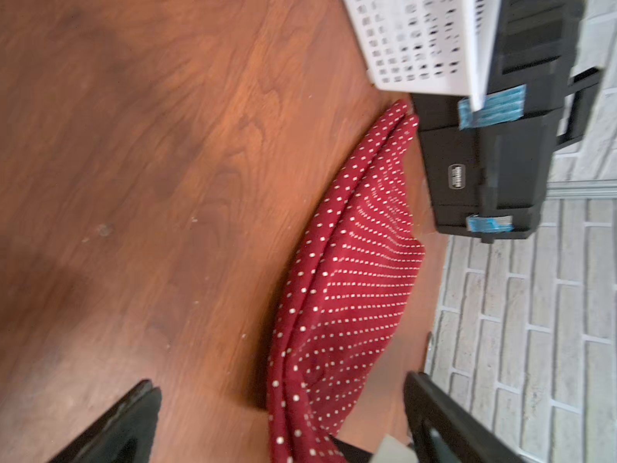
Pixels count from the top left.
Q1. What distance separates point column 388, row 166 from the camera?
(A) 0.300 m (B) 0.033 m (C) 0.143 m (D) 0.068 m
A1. A

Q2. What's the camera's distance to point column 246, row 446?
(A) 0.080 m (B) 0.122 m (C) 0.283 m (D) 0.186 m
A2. D

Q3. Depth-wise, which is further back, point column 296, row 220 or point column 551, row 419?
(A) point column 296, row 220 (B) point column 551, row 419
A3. B

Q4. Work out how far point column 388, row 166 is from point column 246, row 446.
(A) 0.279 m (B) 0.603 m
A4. A

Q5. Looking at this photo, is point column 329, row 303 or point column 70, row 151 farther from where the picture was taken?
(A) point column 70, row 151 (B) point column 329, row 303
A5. B

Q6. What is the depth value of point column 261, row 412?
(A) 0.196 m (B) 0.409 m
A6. A

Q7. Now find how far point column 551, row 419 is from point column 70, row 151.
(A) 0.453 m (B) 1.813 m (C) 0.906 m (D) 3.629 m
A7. C

